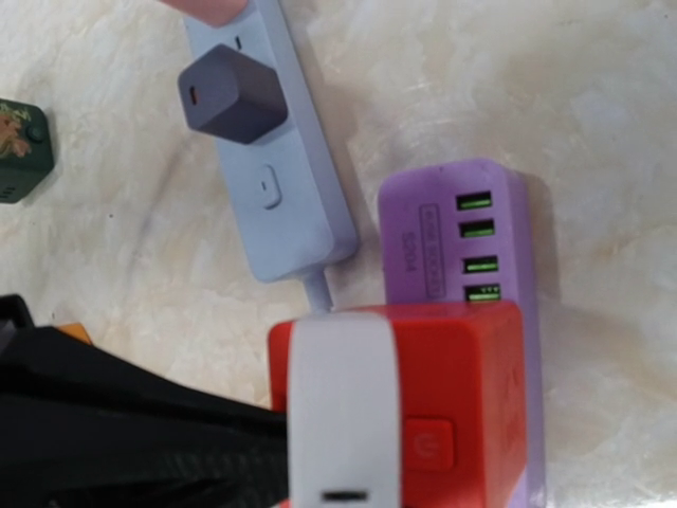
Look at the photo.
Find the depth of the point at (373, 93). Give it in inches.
9.2 in
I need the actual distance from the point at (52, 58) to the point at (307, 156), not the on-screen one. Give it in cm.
27.5 cm
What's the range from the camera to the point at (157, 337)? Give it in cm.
30.1 cm
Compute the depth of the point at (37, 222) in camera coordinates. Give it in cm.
37.0 cm
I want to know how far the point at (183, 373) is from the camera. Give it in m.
0.290 m
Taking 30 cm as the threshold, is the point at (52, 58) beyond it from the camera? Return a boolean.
True
